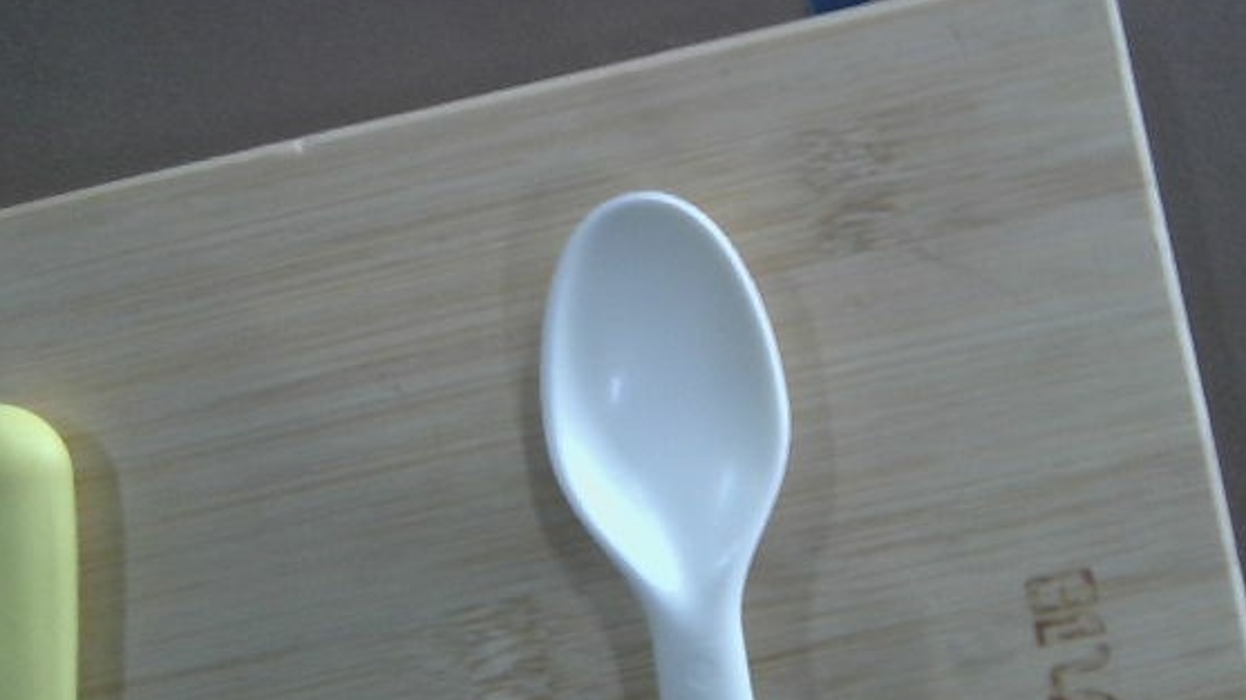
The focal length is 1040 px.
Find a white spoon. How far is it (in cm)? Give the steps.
Position in the image: (663, 379)
Opposite edges: (564, 493), (777, 493)
Apparent size = 777 − 564 = 213 px
Real size ≈ 3.0 cm
Depth = focal length × real size / apparent size = 1040 × 3.0 / 213 = 14.6 cm
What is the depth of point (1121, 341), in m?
0.151
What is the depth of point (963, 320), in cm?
15.2
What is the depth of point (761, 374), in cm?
14.6
